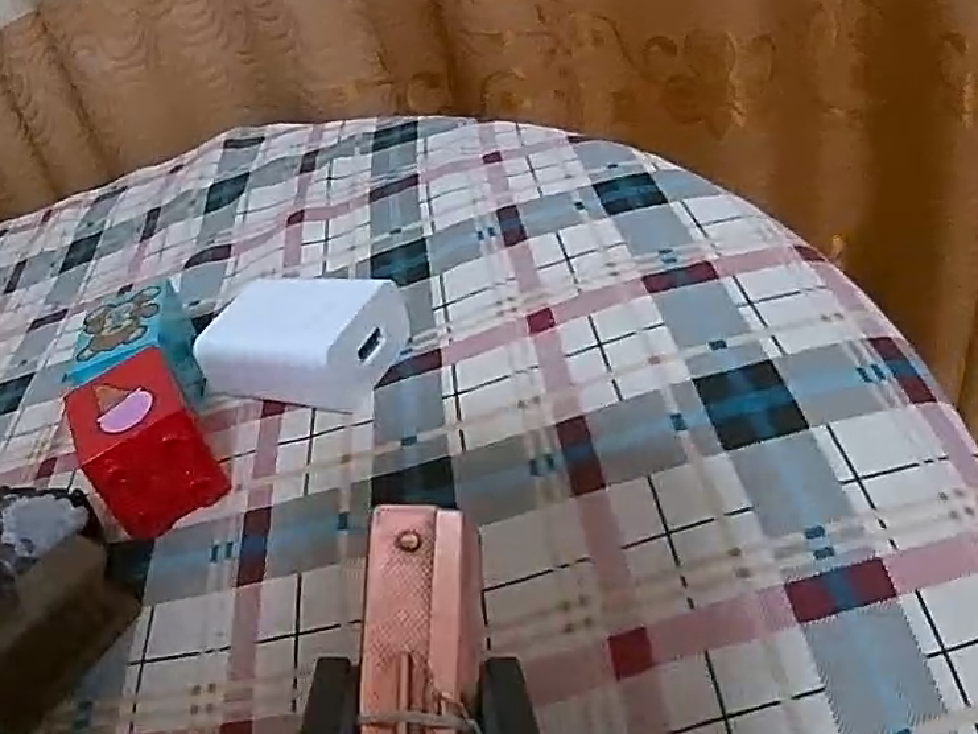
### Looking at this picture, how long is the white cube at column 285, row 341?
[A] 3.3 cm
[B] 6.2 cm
B

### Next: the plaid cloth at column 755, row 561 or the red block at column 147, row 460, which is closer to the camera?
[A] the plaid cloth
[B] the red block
A

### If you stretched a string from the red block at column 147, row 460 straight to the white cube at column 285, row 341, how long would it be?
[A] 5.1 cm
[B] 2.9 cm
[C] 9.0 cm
A

